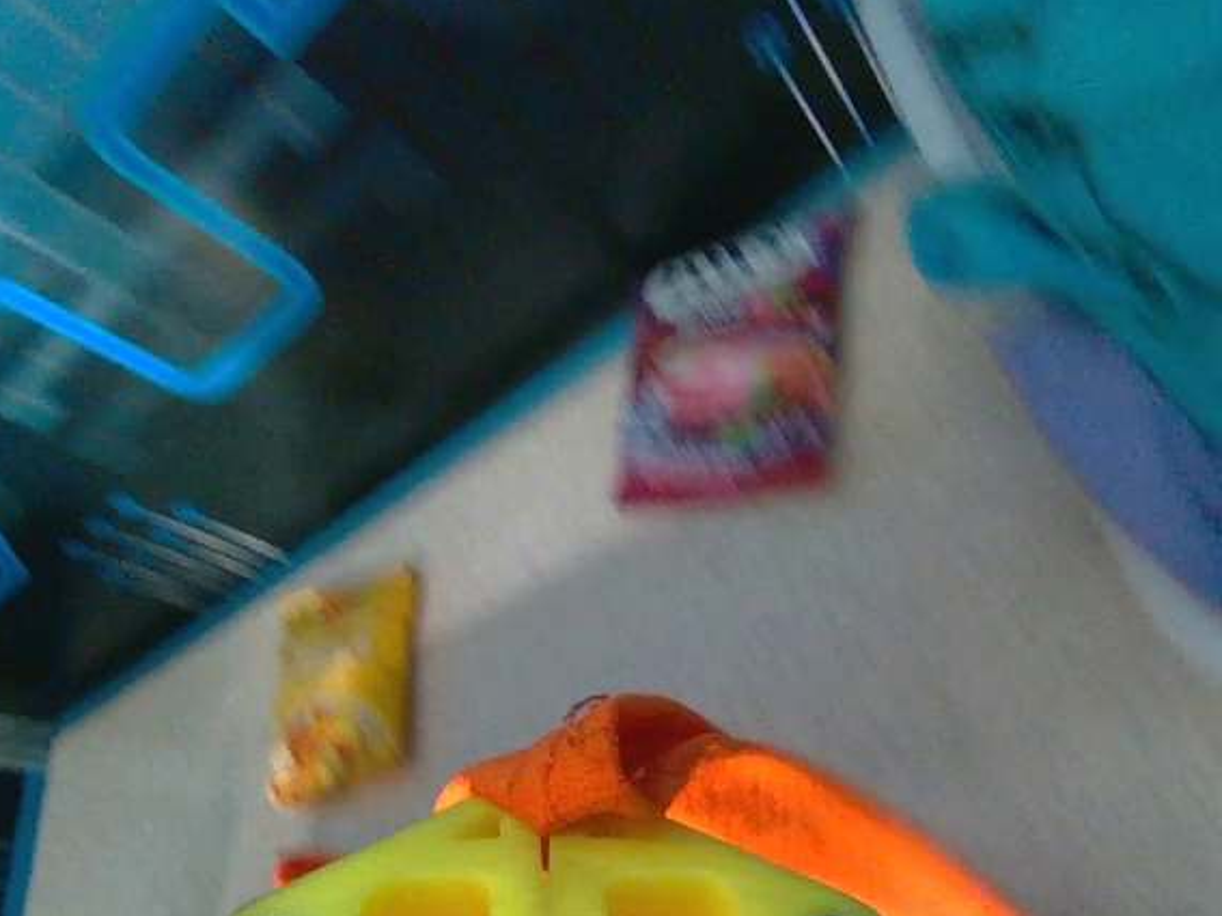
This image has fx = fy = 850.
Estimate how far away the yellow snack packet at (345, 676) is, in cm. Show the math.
Actual size: about 13.0 cm
Opposite edges: (336, 792), (353, 590)
Apparent size = sqrt((353 - 336)^2 + (792 - 590)^2) = 203 px
Distance from the camera = focal length * actual size / apparent size = 850 * 13.0 / 203 = 54.4 cm
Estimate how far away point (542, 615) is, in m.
0.49
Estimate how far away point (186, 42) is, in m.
0.38
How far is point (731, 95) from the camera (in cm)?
43.3
